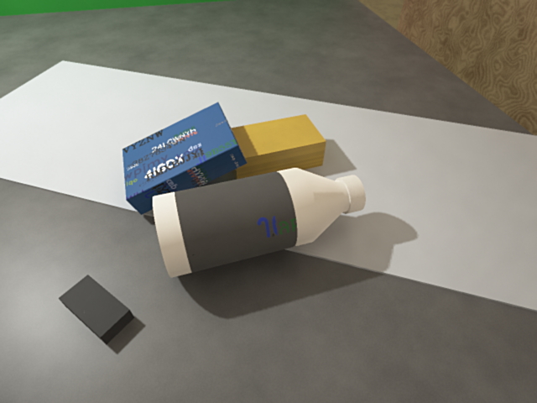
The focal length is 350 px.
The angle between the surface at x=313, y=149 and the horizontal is 89°.
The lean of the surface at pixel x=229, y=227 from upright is 42°.
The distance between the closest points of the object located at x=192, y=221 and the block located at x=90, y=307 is 3.3 cm.
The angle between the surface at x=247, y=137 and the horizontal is 0°.
